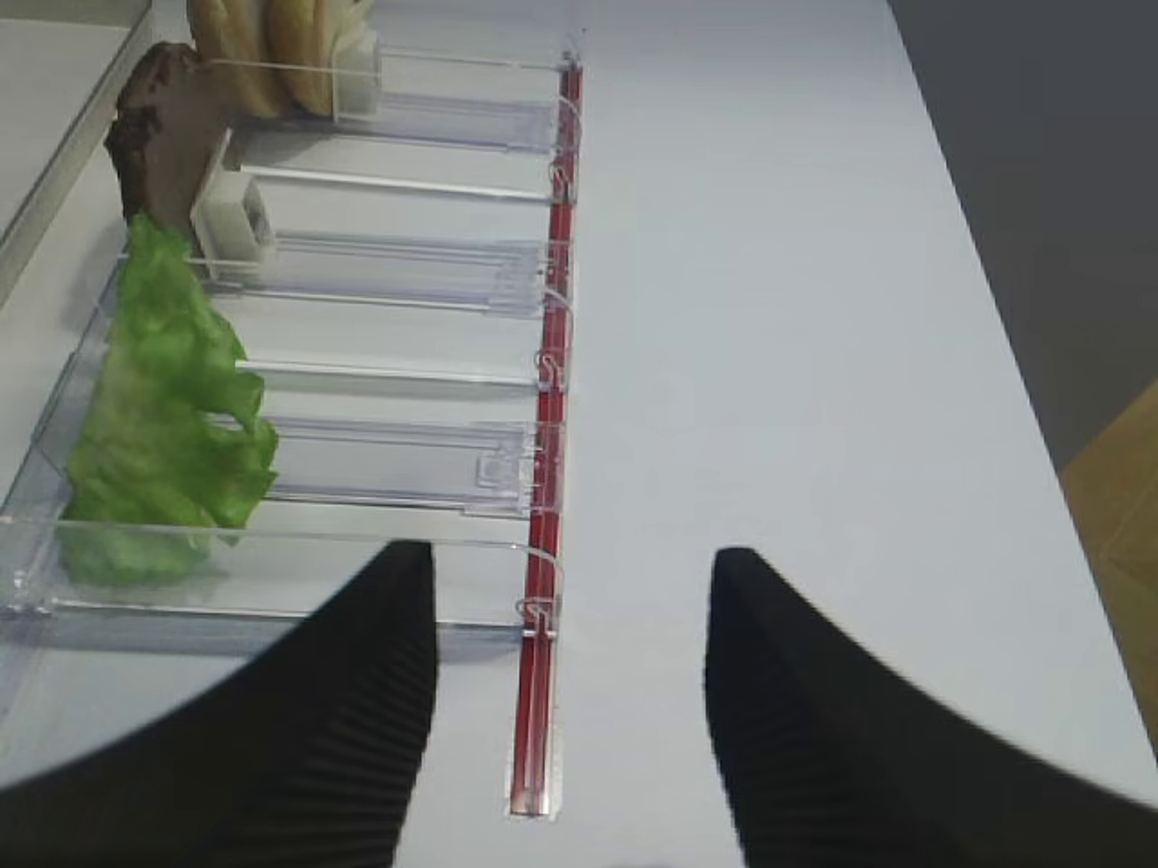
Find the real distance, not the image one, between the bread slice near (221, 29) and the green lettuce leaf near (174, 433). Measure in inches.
8.0 inches
